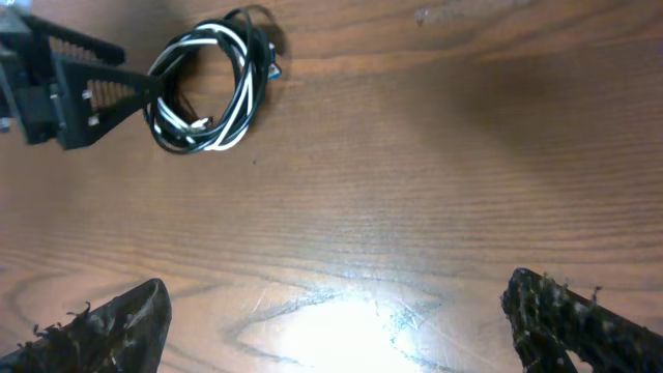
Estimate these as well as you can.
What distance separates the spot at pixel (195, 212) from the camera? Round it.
32cm
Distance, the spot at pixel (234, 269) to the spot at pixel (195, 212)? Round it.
7cm
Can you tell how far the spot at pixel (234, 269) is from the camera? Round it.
31cm
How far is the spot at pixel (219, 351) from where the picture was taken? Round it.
31cm
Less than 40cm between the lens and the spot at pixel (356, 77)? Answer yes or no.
yes
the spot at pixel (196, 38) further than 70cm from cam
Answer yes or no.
no
